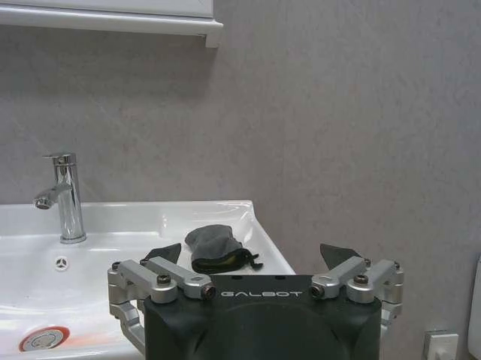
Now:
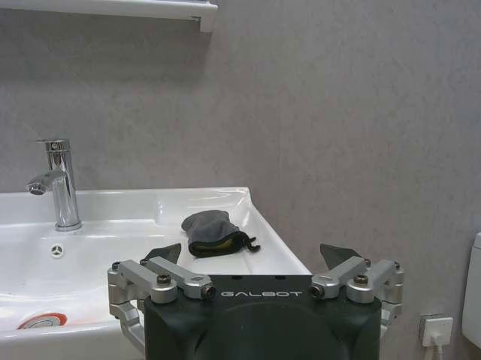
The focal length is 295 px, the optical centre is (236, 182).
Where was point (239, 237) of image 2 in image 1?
[242, 254]
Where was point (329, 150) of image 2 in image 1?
[333, 164]
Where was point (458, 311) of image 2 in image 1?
[463, 327]
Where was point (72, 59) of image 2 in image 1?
[80, 74]
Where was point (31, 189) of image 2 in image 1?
[37, 203]
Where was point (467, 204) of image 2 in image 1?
[473, 219]
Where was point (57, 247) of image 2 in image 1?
[61, 260]
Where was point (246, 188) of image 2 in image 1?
[250, 202]
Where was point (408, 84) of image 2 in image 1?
[412, 99]
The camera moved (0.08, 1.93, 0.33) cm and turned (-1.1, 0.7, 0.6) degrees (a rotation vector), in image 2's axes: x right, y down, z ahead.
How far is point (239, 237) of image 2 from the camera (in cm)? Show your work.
Same point in image 1: (242, 254)
Lens distortion: small
Without the rotation = (242, 254) rotated by (1.1, -0.7, -0.6) degrees = (239, 248)
Disparity in y = 248 - 237 = 11 px
Pixels from centre = 248 - 182 = 66 px
Depth = (focal length × move down - pixels from centre × move ahead) / disparity = (295 × 1.93 - 66 × 0.33) / 11 = (569.35 - 21.78) / 11 = 547.57 / 11 = 49.8 cm
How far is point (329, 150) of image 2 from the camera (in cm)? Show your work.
Same point in image 1: (333, 164)
Lens distortion: small
Without the rotation = (333, 164) rotated by (1.1, -0.7, -0.6) degrees = (329, 157)
Disparity in y = 157 - 150 = 7 px, too small to triangulate
Depth by eye ≈ 76.5 cm
